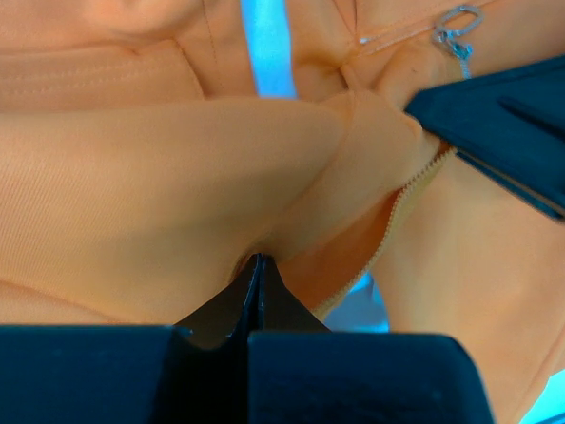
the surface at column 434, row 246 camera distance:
8.7 inches
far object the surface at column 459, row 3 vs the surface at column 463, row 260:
the surface at column 463, row 260
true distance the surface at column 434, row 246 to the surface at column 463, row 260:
1.2 inches
